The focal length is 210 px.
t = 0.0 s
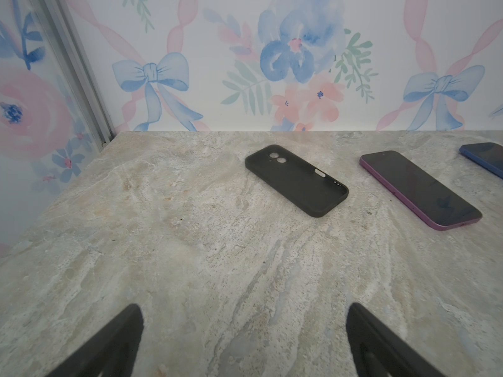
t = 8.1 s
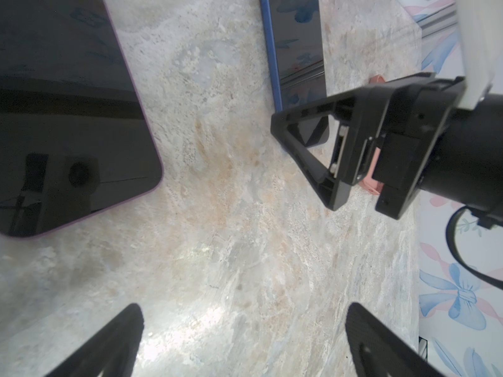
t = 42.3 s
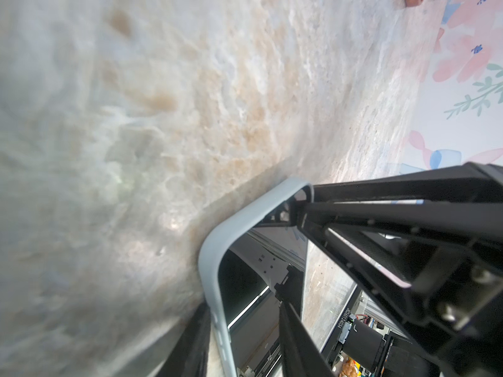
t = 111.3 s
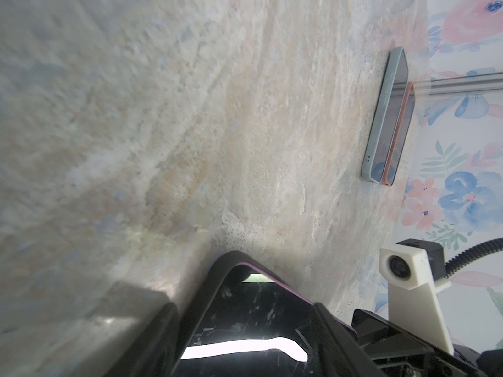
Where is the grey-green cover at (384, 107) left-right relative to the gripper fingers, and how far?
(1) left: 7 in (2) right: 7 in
2
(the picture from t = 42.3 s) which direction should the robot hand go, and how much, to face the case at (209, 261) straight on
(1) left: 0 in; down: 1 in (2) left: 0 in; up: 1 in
2
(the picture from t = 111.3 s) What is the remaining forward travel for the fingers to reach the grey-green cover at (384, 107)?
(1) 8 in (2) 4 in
1
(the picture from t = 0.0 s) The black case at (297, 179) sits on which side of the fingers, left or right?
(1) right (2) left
1
